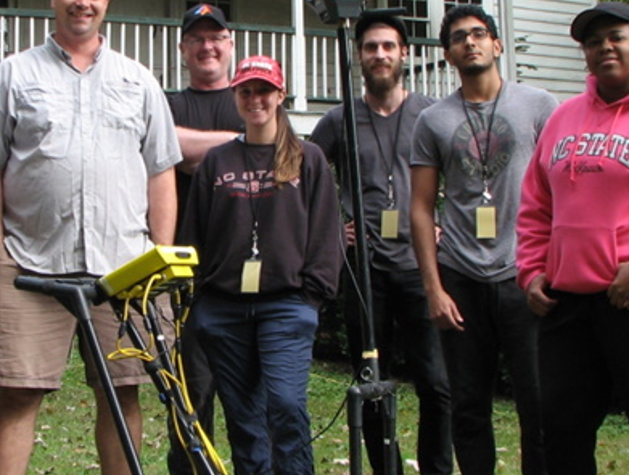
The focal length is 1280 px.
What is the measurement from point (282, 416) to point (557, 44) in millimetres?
16288

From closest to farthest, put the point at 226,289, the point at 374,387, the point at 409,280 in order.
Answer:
the point at 374,387, the point at 226,289, the point at 409,280

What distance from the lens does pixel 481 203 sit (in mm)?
4863

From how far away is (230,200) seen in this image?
4462 mm

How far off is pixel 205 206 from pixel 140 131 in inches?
15.5

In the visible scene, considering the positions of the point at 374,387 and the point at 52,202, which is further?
the point at 52,202

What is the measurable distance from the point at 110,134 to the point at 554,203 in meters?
1.56

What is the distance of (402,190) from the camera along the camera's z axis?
5.25 metres

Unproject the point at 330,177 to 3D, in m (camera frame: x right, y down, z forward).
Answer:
(0.06, -0.21, 4.58)

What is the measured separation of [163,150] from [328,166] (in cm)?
62

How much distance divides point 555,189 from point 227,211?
3.65 ft

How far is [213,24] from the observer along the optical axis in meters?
5.09

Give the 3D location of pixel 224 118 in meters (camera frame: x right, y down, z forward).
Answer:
(-0.37, -0.49, 5.29)

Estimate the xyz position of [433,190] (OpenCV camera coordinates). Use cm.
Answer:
(45, -18, 487)

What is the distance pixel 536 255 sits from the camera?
4.45m

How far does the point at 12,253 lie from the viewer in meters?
4.44

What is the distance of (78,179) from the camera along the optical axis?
446 cm

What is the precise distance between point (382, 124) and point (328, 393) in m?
4.83

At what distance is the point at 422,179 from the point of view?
16.1 feet

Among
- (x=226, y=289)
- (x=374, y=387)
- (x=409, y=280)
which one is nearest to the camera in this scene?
(x=374, y=387)

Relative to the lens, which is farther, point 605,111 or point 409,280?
point 409,280

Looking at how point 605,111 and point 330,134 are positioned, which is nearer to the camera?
point 605,111

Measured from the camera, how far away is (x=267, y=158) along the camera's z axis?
4526 millimetres
